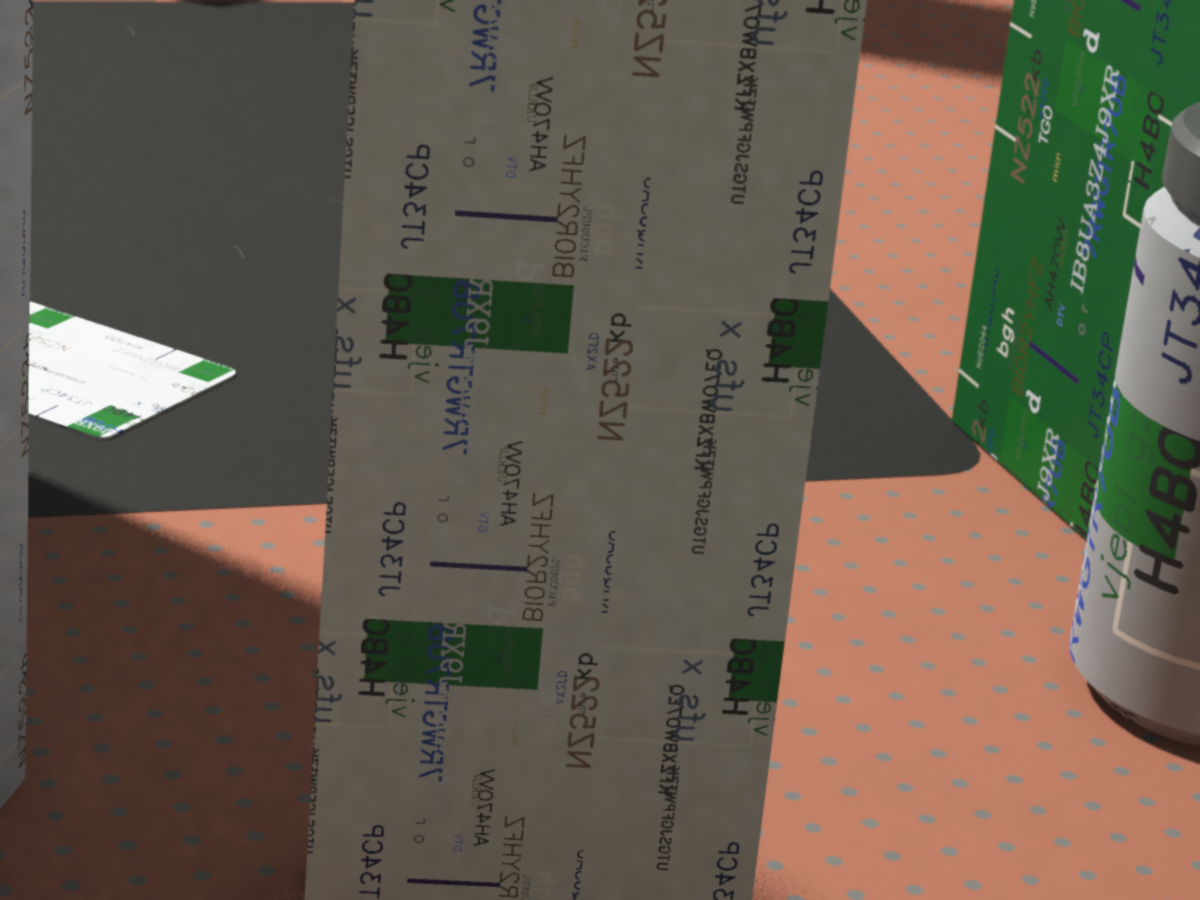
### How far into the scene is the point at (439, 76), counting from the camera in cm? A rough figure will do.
42 centimetres

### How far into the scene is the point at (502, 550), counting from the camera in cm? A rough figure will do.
45 centimetres

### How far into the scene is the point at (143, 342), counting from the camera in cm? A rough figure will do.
77 centimetres

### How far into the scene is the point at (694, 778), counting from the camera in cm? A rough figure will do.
47 centimetres

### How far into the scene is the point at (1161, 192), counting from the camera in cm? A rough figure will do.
61 centimetres

